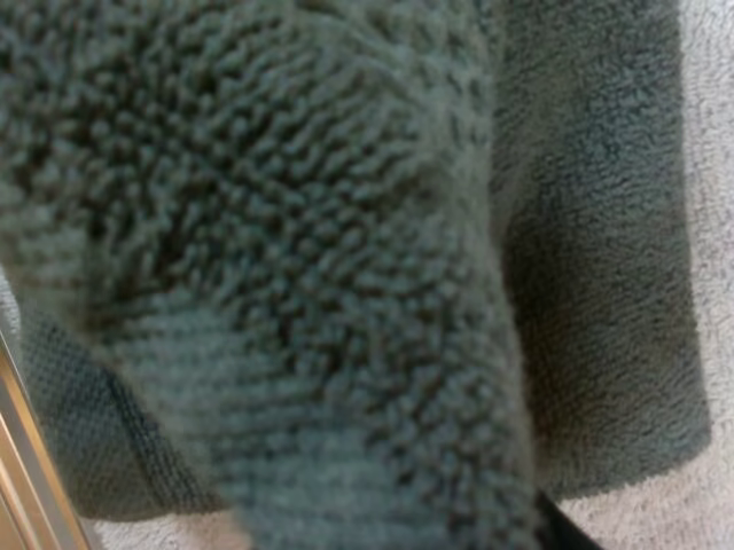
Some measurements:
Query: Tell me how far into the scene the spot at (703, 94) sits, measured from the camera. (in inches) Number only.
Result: 6.1
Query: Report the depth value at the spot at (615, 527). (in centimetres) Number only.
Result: 19.0
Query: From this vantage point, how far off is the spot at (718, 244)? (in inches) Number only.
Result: 6.5
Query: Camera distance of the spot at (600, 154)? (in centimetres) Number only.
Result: 15.2
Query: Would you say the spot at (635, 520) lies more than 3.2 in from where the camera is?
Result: Yes.
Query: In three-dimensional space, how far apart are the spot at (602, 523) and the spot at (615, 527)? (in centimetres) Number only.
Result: 0.5
